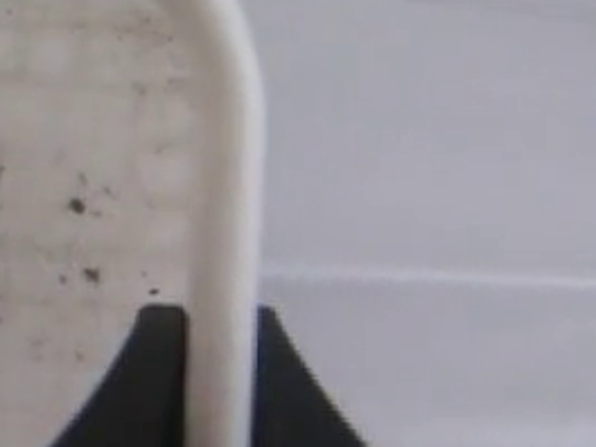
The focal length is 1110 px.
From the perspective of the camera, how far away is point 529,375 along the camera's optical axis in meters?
0.770

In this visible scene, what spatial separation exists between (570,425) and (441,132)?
226 mm

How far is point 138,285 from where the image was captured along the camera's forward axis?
198 millimetres

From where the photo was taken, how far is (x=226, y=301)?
0.111 meters

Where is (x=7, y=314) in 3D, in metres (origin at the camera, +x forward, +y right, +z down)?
(0.199, -0.052, 0.017)

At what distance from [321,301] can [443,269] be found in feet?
0.269

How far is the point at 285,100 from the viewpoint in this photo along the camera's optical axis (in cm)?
69.3

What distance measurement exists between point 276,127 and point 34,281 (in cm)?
50.8

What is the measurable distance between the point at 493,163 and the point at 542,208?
0.140 feet

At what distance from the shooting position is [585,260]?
0.728 m

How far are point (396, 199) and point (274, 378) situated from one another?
62.2 centimetres

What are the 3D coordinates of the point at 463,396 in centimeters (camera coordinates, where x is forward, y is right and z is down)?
(78.2, 10.9, 11.4)

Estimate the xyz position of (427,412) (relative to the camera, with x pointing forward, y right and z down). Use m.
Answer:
(0.792, 0.087, 0.127)

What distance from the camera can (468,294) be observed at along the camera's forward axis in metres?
0.745

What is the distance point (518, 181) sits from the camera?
70.8 cm

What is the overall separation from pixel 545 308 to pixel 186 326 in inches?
25.91

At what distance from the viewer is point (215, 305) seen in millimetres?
112

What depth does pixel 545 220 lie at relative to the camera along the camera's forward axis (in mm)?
718
